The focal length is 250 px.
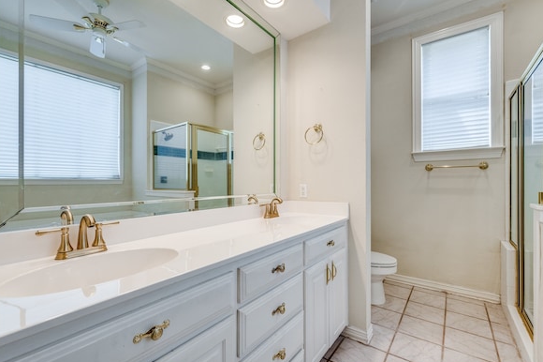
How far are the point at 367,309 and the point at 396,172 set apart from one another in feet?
5.06

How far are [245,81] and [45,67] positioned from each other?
114 centimetres

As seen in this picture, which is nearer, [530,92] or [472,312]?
[530,92]

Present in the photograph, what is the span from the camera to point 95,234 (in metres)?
0.96

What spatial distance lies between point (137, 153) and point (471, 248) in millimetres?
2836

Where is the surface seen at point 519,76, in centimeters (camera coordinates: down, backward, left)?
(-89, -208, -211)

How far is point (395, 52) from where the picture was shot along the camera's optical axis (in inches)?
105

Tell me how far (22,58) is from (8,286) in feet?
2.49

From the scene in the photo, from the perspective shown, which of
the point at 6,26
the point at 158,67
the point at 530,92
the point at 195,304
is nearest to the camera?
the point at 195,304

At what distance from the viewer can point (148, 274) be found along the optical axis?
68 cm

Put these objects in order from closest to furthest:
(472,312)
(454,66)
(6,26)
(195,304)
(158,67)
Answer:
(195,304), (6,26), (158,67), (472,312), (454,66)

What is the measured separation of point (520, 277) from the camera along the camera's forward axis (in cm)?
179

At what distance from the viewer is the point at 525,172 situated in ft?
5.83

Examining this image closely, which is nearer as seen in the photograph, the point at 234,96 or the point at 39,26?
the point at 39,26

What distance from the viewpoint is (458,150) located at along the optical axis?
230 cm

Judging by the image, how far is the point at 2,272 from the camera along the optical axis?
737 millimetres

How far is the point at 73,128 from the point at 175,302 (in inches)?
31.5

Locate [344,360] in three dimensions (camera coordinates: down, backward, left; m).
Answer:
(1.12, -1.51, -0.46)

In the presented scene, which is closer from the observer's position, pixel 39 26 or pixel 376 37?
pixel 39 26

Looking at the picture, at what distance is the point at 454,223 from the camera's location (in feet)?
7.68

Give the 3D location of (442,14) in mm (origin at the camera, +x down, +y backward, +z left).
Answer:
(-1630, -2408, -1679)

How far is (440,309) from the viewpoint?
6.78ft

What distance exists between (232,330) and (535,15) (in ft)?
10.6
